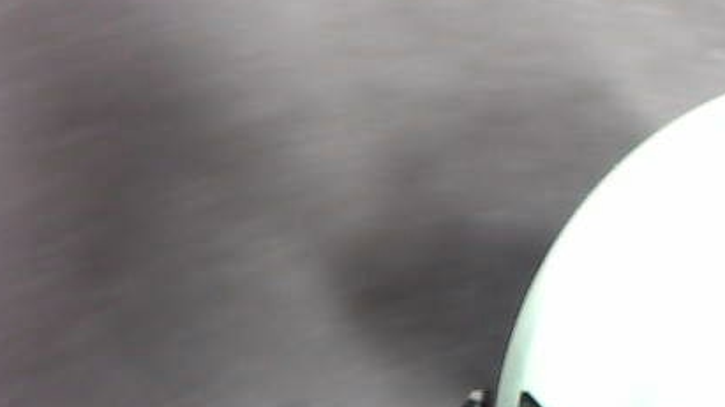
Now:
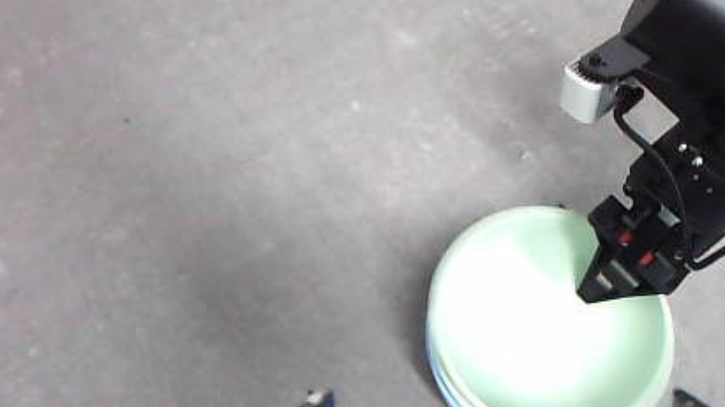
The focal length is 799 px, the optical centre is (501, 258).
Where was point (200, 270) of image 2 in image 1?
[154, 115]
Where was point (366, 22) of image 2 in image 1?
out of view
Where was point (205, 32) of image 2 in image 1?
out of view
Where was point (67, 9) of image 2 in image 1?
out of view
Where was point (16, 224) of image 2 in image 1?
out of view
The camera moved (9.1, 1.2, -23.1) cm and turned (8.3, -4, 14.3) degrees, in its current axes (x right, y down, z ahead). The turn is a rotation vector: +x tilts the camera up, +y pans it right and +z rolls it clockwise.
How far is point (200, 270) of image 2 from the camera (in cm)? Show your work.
Same point in image 1: (154, 115)
Lens distortion: small
Corrected for the turn = (154, 115) rotated by (-8.3, 4, -14.3) degrees = (211, 313)
Parallax in y = 313 - 270 = 43 px
Pixels from centre = 313 - 258 = 55 px
Depth = (focal length · move down - pixels from centre · move ahead) / parallax = (799 · 1.2 - 55 · (-23.1)) / 43 = (958.8 - (-1270.5)) / 43 = 2229.3 / 43 = 51.8 cm
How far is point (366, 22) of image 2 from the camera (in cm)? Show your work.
Same point in image 1: out of view, so can't triangulate
Estimated depth ≈ 63.7 cm
